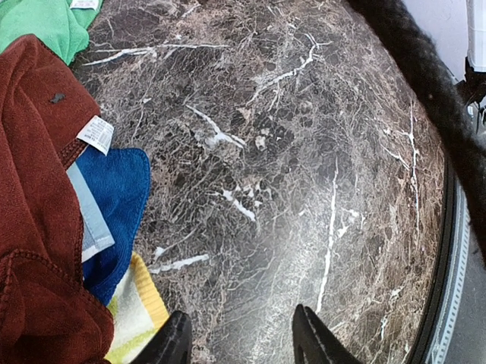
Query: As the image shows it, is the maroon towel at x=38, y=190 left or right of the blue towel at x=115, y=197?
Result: Left.
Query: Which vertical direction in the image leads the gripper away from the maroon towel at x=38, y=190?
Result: Down.
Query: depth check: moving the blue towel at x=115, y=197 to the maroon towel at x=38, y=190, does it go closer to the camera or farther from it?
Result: Closer.
